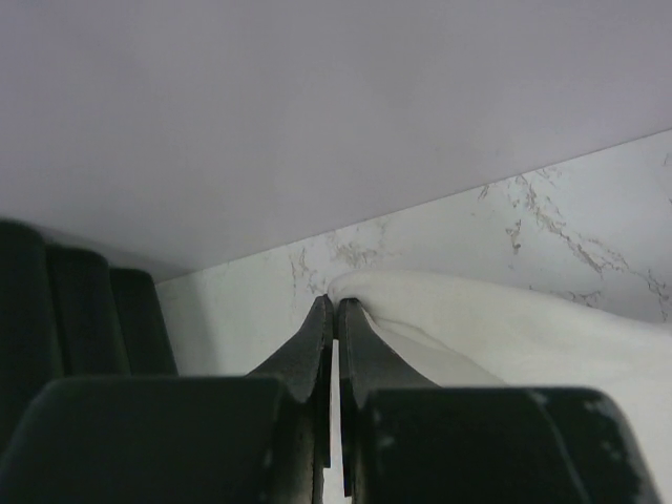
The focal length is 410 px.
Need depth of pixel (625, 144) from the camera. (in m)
0.353 metres

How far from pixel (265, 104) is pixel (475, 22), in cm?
10.9 centimetres

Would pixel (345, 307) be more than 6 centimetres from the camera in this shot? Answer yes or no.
yes

